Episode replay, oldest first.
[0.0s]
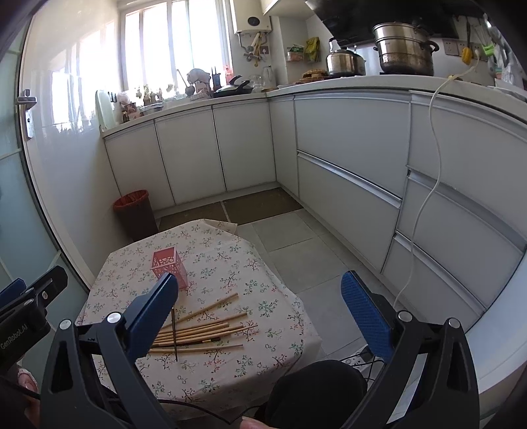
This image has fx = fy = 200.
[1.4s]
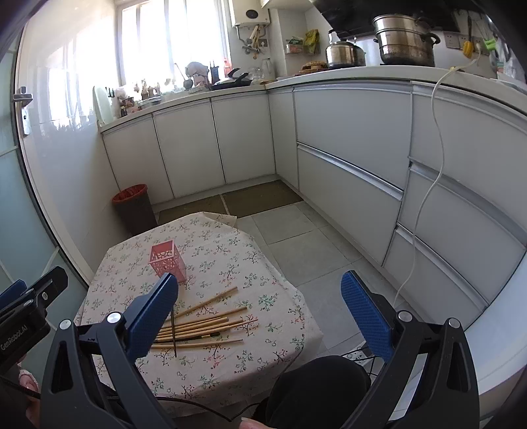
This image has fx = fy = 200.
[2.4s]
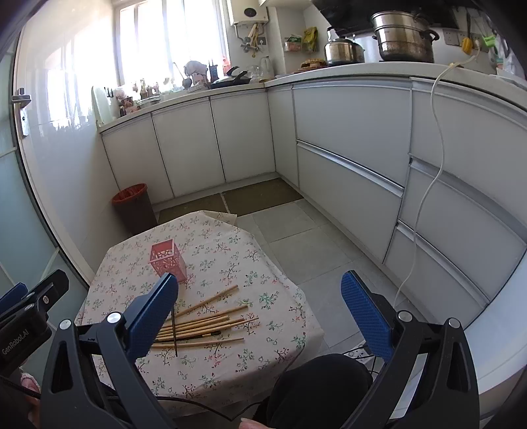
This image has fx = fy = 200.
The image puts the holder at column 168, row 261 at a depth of 48.0 centimetres.
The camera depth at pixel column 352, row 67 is 47.9 centimetres.
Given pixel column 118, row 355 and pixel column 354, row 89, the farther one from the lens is pixel column 354, row 89.
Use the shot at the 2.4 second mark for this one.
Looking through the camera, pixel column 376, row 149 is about 56.0 centimetres away.
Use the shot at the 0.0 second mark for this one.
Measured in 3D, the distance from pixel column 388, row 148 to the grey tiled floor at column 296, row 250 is 66.7 centimetres.
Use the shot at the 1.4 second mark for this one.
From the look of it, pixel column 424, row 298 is 46.6 centimetres from the camera.
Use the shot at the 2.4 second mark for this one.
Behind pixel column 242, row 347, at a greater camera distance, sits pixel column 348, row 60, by 39.4 centimetres.
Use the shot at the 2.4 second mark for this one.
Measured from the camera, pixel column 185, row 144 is 126.6 centimetres away.
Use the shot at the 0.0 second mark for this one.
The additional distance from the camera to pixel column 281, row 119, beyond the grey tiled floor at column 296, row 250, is 19.1 centimetres.
